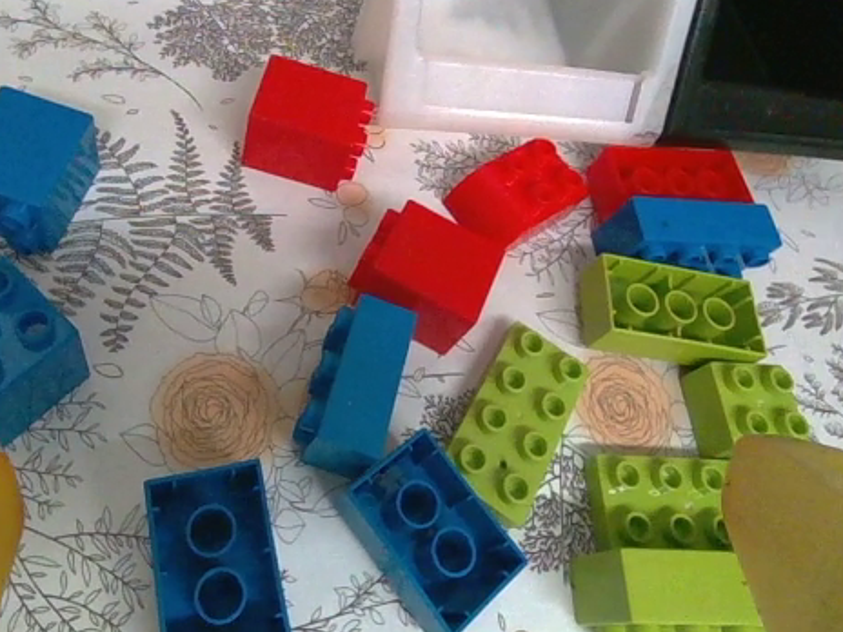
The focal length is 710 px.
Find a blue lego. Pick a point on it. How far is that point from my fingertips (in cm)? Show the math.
Where the fingertips would meet: at (370, 479), depth ≈ 9.4 cm
Blue lego: at (215, 556), depth ≈ 18.5 cm
Ahead = object depth - fingertip depth = 18.5 - 9.4 = 9.1 cm
Right of the fingertips ≈ -3.9 cm
Down from the fingertips ≈ 5.4 cm
Distance = √(ahead² + right² + down²) = √(9.1² + (-3.9)² + 5.4²) = 11.3 cm
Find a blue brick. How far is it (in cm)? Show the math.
Pixel: (446, 554)
Edges: (386, 573), (481, 500)
Size in pixels = √((481 - 386)² + (573 - 500)²) = 120 px
Real size ≈ 3.4 cm
Depth = focal length · real size / size in pixels = 710 · 3.4 / 120 = 20.1 cm
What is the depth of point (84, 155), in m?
0.237
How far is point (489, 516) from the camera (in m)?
0.205
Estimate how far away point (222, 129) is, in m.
0.281
